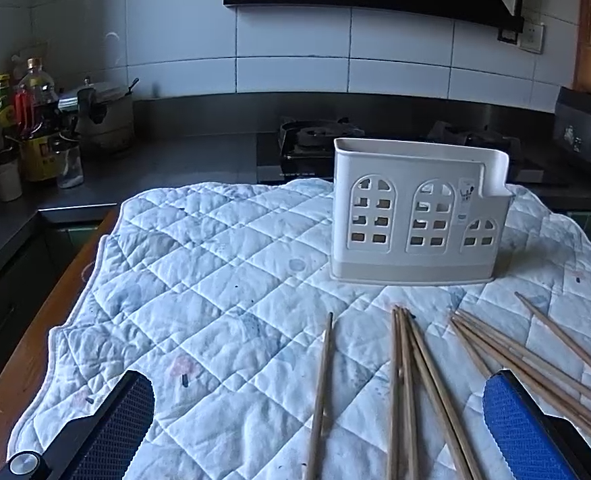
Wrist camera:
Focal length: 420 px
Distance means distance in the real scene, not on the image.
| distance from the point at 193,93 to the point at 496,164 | 94.9 cm |
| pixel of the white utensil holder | 419,213 |
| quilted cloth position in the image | 214,294 |
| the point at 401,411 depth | 27.9 cm |
